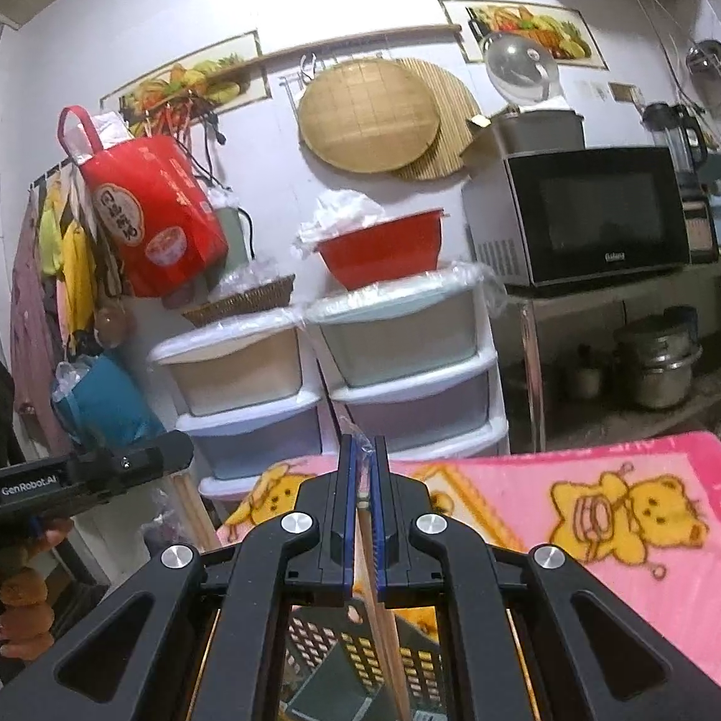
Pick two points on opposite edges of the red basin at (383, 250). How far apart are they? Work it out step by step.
Real span ≈ 24.6 cm
Opposite edges: (327, 267), (442, 237)
Span in pixels = sqrt((442 - 327)^2 + (267 - 237)^2) = 119 px
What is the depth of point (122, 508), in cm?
112.8
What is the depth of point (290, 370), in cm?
78.2
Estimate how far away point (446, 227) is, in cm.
99.6
